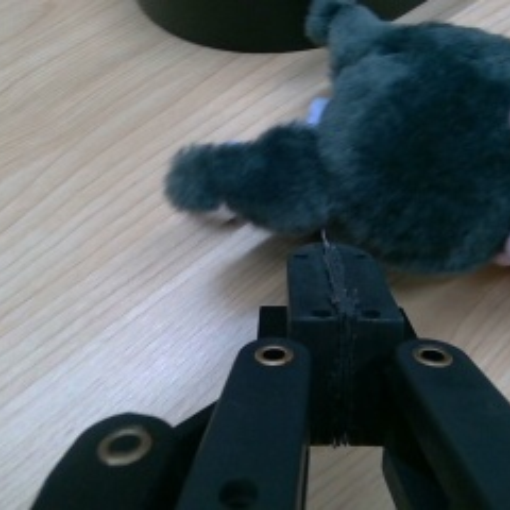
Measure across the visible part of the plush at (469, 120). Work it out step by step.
Actual size ≈ 5.6 cm
Edge pixels: (440, 273), (486, 33)
Size in pixels = √((486 - 440)² + (273 - 33)²) = 244 px
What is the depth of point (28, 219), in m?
0.144
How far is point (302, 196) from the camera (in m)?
0.102
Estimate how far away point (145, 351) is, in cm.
12.0
